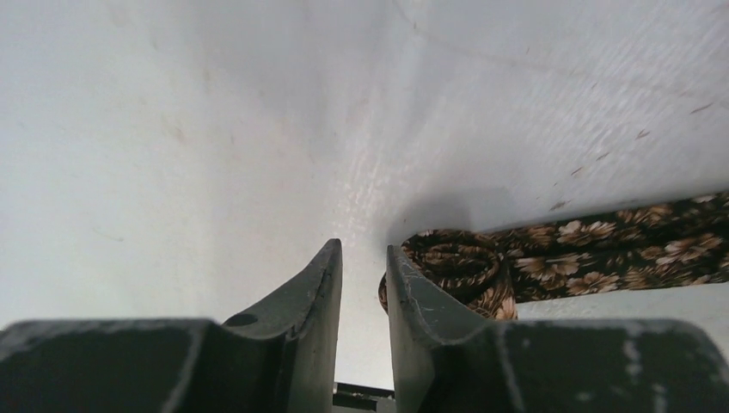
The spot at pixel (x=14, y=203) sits 8 in from the camera.
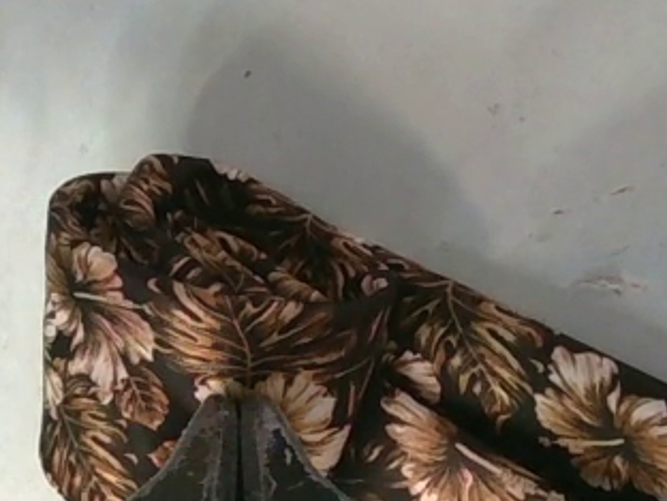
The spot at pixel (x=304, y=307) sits 6 in from the camera.
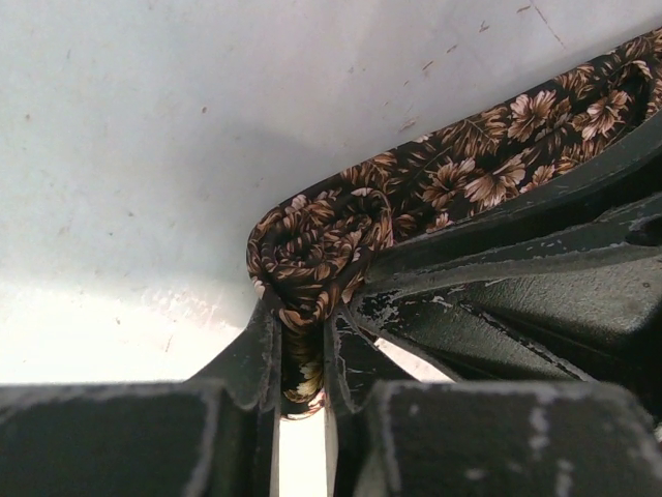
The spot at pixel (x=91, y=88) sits 4 in from the camera.
